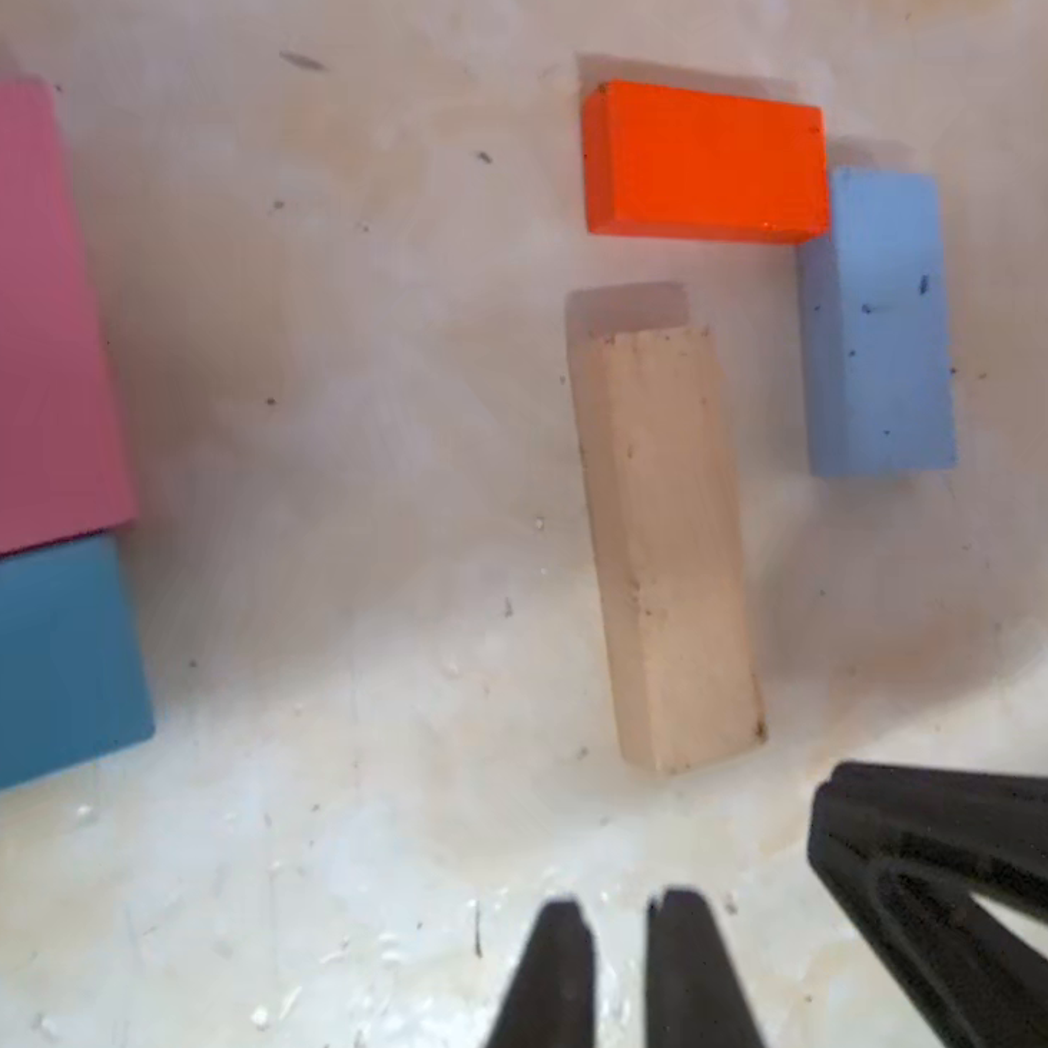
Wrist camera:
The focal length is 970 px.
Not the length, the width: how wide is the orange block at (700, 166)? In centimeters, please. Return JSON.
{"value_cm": 2.7}
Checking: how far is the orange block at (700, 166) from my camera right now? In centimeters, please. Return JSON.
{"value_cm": 18.6}
